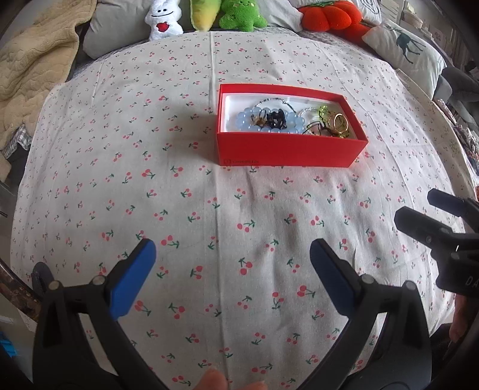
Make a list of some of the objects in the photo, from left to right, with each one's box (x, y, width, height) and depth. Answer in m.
- red box: [216, 83, 152, 84]; 0.190 m
- black hair tie: [266, 109, 20, 21]; 0.195 m
- gold ring: [327, 113, 22, 23]; 0.192 m

